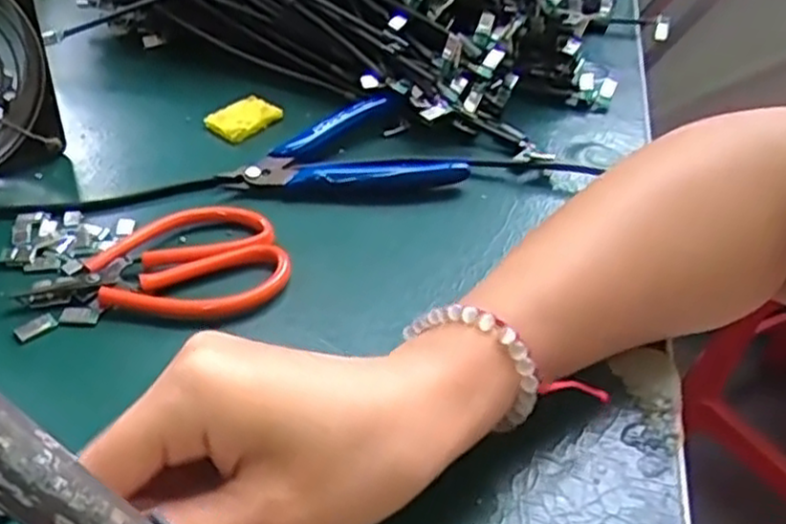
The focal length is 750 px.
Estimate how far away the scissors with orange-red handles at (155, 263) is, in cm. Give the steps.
Edge pixels: (14, 295), (278, 295)
Physical size ≈ 11.7 cm
Apparent size = 278 - 14 = 264 px
Depth = focal length × physical size / apparent size = 750 × 11.7 / 264 = 33.2 cm
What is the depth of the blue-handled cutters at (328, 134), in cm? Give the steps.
Edge pixels: (217, 177), (468, 175)
Physical size ≈ 13.3 cm
Apparent size = √((468 - 217)² + (177 - 175)²) = 251 px
Depth = focal length × physical size / apparent size = 750 × 13.3 / 251 = 39.7 cm
